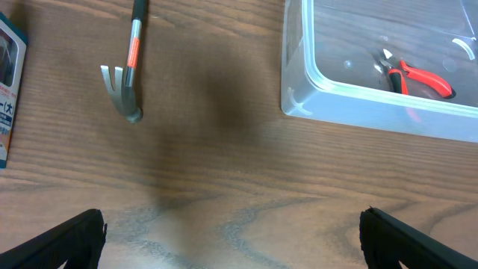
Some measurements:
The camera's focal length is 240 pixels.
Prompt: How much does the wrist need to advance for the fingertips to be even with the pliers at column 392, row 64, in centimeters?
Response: 25

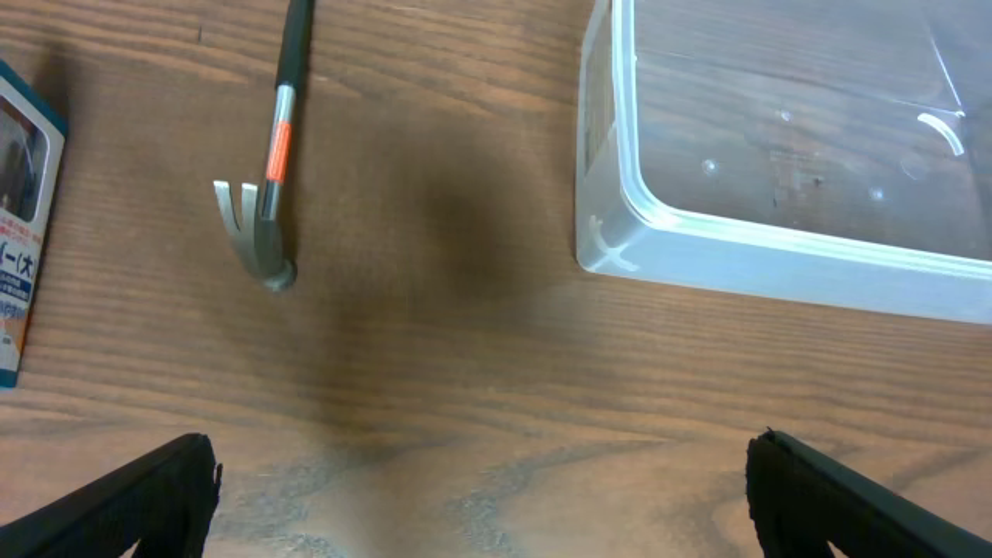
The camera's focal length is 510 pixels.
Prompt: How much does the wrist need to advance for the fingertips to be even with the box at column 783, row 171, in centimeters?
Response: 25

